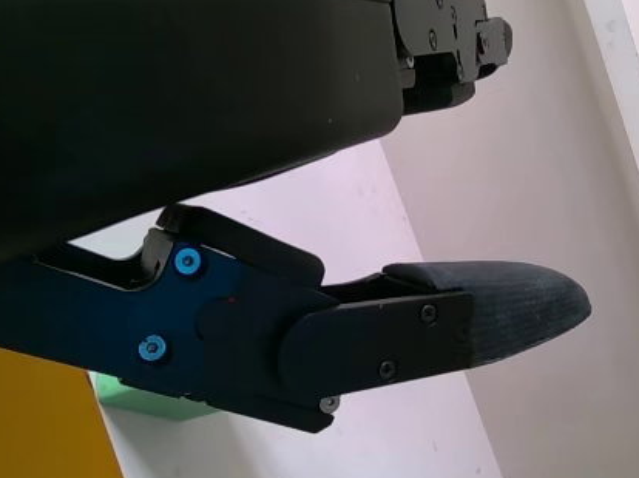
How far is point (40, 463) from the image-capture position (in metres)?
0.112

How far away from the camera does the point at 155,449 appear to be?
215 mm

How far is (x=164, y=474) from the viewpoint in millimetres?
215

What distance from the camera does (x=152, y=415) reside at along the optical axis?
0.219 meters

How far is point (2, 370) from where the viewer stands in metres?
0.110

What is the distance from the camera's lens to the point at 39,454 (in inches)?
4.41

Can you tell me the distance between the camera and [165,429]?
223 mm
